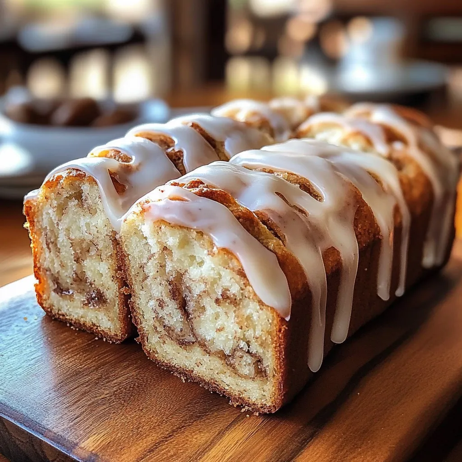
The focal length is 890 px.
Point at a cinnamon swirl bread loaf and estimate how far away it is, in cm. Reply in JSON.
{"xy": [277, 259], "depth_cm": 40.5}
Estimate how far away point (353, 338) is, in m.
0.477
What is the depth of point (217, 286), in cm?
40.8
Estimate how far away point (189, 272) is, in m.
0.414
